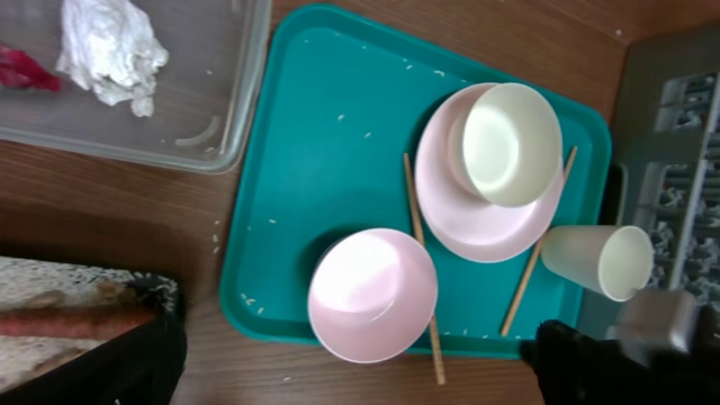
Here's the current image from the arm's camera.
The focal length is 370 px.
If you swept your gaze across the photo from one side edge to the other, which edge, right or left, should you start from to reach the white bowl at (506, 136) as early as possible? right
If the camera turned toward the white bowl at (506, 136) and badly overshot, from which edge of the view would the white bowl at (506, 136) leave, right or left? left
